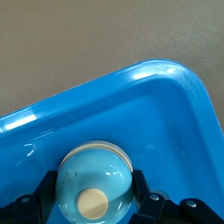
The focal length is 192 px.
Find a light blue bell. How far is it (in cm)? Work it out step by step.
Pixel: (94, 174)
Edge pixels: (56, 183), (132, 183)
Size in pixels = 132 - 56 = 76 px
Actual size ~ 5.4 cm
Depth = focal length * actual size / size in pixels = 192 * 5.4 / 76 = 13.6 cm
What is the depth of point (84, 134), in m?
0.16
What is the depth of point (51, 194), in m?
0.14
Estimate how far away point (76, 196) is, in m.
0.13
